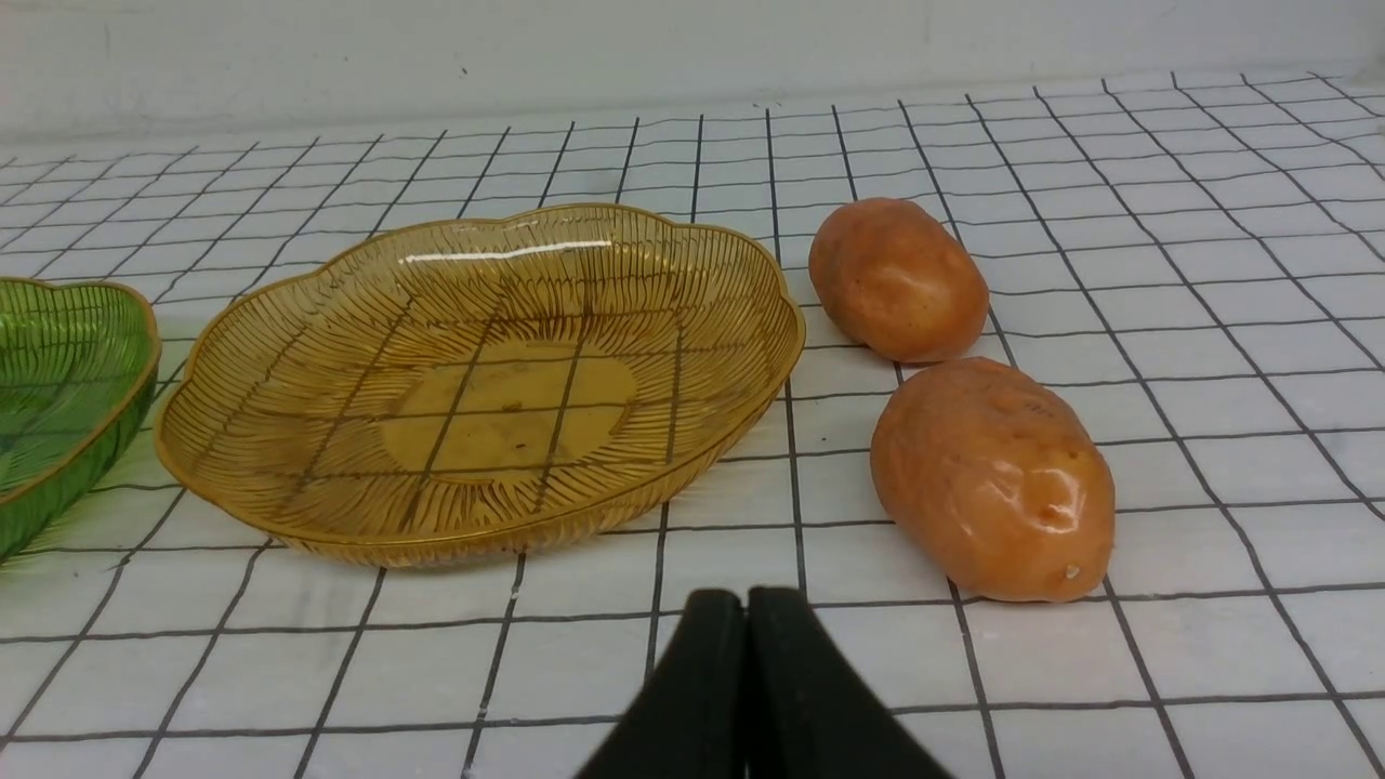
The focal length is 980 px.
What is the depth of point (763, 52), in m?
0.713
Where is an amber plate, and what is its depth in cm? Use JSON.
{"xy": [483, 380], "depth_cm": 44.2}
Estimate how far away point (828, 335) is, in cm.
45.3
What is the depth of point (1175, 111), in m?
0.648
